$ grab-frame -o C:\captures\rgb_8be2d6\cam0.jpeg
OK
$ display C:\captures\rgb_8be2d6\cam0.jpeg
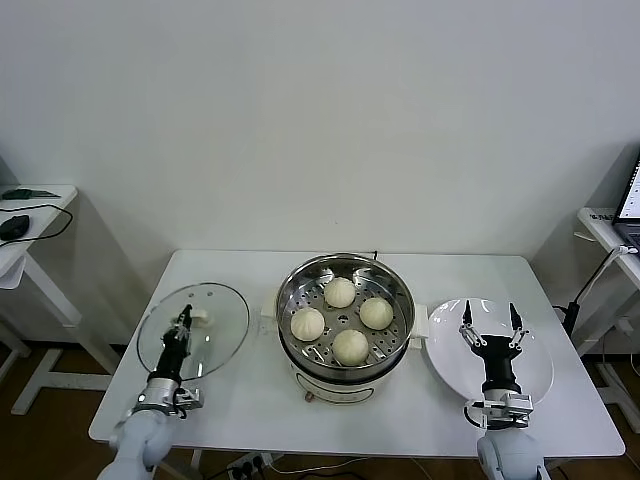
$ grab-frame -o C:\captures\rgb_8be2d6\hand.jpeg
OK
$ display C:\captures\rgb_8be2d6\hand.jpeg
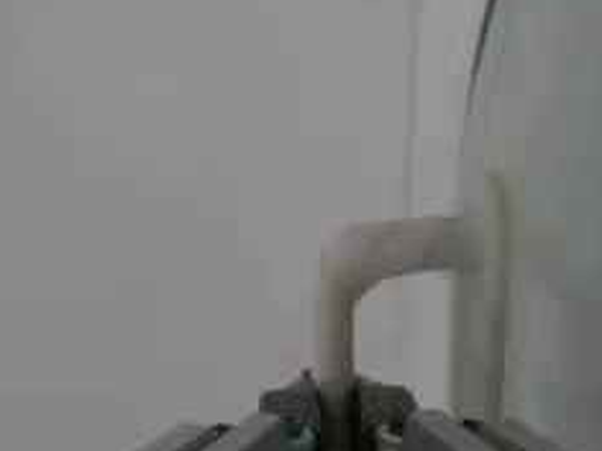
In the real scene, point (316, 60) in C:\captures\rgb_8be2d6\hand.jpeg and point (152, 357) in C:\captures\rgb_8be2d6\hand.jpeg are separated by 203 mm, point to point.
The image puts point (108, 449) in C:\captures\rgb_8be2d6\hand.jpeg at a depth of 507 mm.
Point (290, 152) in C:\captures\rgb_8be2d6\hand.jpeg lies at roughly 506 mm from the camera.
